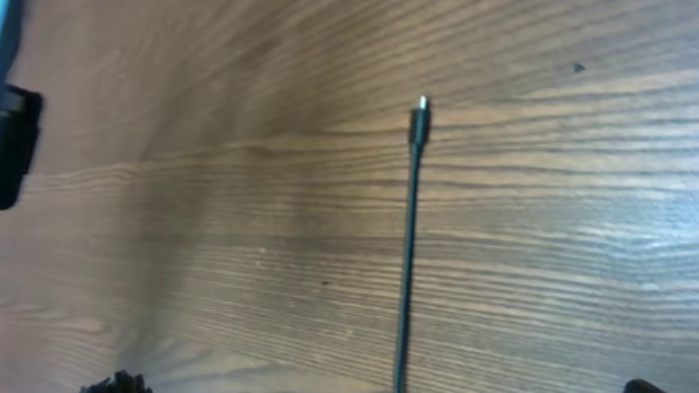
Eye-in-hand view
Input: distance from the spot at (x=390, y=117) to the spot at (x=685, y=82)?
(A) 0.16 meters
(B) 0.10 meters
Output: A
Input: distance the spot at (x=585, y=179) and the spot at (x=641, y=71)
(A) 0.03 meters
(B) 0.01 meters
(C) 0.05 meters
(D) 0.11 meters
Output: C
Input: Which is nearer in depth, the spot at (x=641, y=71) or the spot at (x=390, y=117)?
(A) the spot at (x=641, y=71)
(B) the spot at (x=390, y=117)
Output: A
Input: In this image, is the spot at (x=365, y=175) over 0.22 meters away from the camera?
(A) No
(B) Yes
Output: B
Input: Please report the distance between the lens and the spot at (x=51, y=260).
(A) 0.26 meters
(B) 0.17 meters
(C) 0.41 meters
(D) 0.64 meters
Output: D
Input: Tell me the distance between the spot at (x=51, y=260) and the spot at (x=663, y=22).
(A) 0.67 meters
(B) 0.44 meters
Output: A
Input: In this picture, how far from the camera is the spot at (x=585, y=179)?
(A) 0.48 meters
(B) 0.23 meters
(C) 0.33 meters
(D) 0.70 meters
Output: B
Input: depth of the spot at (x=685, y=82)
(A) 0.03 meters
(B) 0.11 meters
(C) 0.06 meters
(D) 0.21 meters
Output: D
